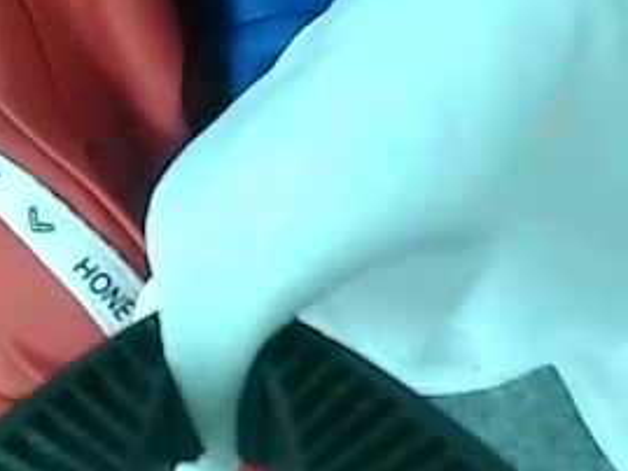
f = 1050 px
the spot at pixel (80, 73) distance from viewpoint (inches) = 6.7
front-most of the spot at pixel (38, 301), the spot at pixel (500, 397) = spot at pixel (38, 301)
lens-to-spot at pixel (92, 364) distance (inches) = 4.6
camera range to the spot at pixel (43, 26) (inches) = 6.5
